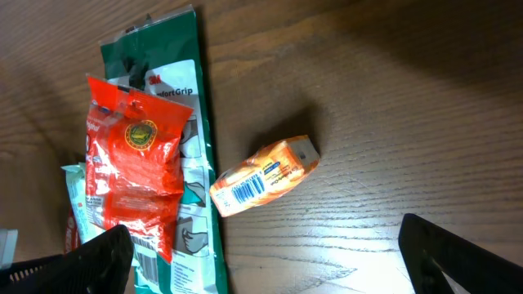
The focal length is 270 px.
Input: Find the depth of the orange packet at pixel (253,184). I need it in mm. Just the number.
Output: 178
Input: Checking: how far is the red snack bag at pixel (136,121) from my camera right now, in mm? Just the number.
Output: 223
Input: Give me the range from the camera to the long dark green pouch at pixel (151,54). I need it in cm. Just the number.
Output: 25.1
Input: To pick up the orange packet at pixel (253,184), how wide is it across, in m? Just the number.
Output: 0.033
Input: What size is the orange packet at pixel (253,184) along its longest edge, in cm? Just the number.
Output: 8.3
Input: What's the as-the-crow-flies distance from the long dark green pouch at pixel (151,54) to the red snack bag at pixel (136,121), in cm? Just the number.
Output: 7.2
